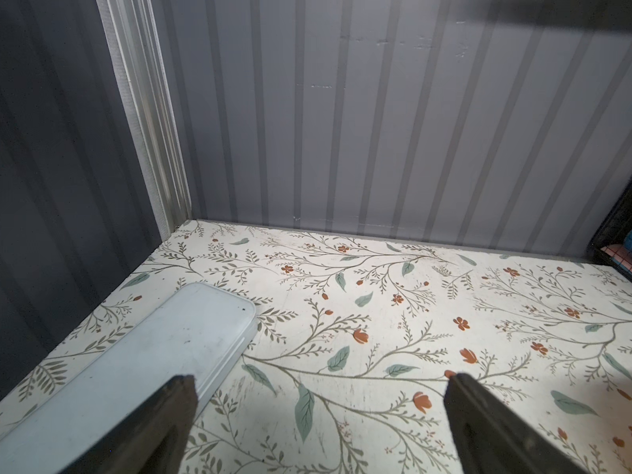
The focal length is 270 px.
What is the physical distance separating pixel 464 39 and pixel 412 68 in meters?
0.06

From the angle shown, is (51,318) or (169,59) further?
(169,59)

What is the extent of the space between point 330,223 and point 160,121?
298mm

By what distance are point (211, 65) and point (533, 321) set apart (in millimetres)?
500

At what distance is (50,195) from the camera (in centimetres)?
27.3

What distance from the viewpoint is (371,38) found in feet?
1.08

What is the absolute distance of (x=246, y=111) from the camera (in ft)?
1.27

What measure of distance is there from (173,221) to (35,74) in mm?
239

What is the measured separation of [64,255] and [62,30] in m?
0.22

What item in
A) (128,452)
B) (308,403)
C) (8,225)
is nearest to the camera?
(128,452)

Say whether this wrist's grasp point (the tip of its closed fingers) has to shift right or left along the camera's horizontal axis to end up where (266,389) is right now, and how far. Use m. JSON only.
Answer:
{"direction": "left", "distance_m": 0.042}

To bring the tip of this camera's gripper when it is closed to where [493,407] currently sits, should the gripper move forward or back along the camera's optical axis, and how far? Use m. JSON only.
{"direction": "back", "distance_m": 0.021}

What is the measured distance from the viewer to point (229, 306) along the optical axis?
0.25m

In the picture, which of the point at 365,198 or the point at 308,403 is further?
the point at 365,198

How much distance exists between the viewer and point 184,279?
325 mm

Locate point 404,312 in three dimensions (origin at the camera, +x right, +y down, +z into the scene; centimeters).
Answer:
(9.9, 8.0, 29.9)

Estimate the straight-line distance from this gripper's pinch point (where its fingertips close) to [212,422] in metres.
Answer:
0.15

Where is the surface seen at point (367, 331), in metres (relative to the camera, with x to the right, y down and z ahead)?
(0.054, 0.092, 0.277)

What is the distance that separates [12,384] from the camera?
0.813 ft

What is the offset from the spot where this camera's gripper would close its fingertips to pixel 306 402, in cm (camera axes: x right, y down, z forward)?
(-0.8, 7.5, 12.1)

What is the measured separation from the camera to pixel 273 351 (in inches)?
9.91

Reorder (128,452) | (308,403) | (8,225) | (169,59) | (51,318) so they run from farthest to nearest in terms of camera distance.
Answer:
1. (169,59)
2. (51,318)
3. (8,225)
4. (308,403)
5. (128,452)

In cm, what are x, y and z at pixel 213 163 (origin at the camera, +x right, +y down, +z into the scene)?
(-16.6, -11.2, 43.4)

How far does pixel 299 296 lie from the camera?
1.022ft

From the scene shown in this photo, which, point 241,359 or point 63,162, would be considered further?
point 63,162

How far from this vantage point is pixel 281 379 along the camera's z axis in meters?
0.23

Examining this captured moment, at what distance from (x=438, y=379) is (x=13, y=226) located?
16.01 inches
